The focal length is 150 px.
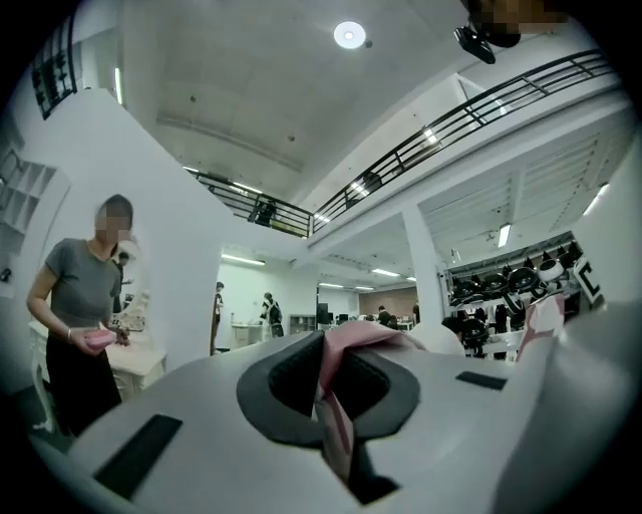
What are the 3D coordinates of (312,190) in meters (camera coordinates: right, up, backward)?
(-0.353, 2.160, -4.803)

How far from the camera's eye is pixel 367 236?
2.44 m

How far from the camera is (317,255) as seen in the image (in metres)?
3.34

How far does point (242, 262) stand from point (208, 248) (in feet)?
9.51

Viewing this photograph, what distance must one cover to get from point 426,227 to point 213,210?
7.581ft

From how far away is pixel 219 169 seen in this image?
4973 millimetres

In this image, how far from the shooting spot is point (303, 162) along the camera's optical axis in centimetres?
485.9

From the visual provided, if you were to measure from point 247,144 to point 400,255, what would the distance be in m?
5.93

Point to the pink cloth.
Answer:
(333, 367)

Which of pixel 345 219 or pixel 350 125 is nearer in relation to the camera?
pixel 345 219

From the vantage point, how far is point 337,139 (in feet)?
11.99

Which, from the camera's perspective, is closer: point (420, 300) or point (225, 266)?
point (420, 300)

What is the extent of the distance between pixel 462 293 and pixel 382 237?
201.2 cm

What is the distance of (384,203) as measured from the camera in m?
2.02

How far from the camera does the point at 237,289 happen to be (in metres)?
3.52

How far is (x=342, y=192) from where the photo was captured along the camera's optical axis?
10.581 ft

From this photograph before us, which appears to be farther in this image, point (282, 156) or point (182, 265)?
point (282, 156)

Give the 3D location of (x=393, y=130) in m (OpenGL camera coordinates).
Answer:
(2.238, 3.983, -3.758)
